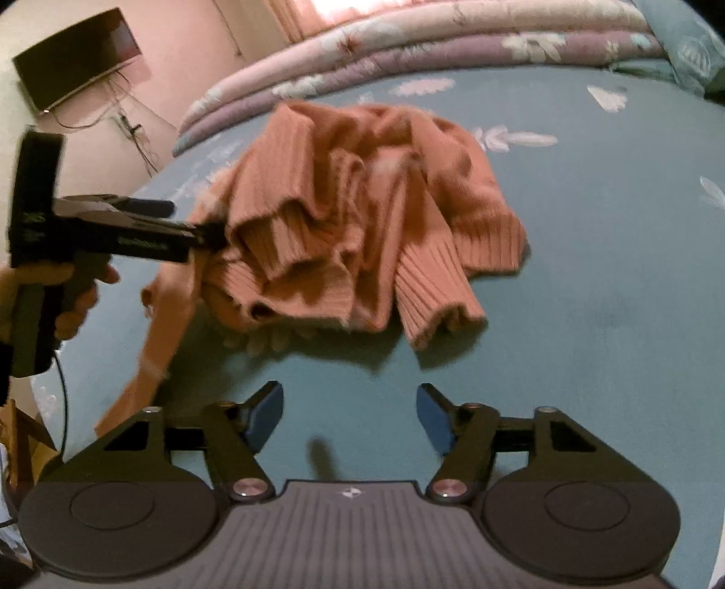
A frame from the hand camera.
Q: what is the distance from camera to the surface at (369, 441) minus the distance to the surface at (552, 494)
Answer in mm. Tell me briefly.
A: Estimated 127 mm.
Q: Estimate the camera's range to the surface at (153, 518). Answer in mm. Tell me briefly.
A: 42 mm.
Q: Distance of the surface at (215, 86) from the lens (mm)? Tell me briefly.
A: Looks like 1043 mm.
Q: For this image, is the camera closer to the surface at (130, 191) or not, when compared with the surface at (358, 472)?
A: no
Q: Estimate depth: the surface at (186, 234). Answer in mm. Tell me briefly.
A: Roughly 199 mm from the viewpoint.
